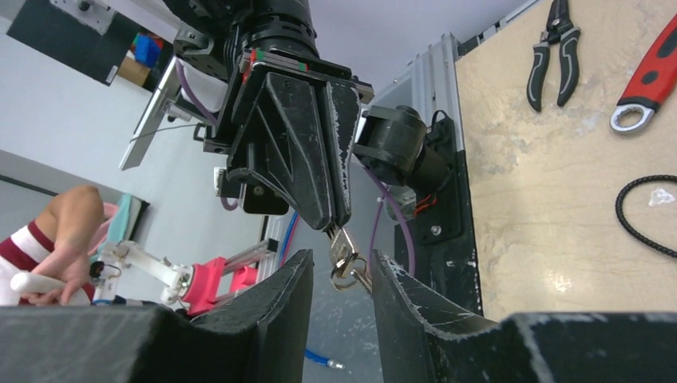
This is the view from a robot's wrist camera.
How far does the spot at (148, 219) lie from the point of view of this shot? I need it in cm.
Approximately 238.1 centimeters
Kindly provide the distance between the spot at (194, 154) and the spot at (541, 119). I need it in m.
Approximately 2.689 meters
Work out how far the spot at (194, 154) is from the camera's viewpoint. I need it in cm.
Approximately 269.4 centimeters
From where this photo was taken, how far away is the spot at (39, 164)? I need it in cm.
Approximately 205.0 centimeters
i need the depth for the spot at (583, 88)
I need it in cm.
Approximately 39.0 centimeters
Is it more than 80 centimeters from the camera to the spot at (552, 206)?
No
